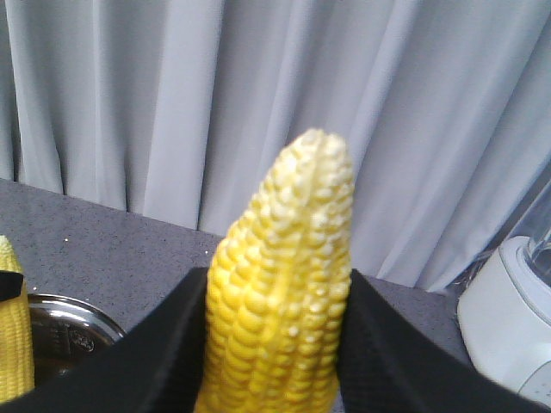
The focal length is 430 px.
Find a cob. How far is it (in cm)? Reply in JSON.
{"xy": [278, 286], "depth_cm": 9.3}
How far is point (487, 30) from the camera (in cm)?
55.2
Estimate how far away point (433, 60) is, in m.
0.58
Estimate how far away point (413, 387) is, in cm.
6.7
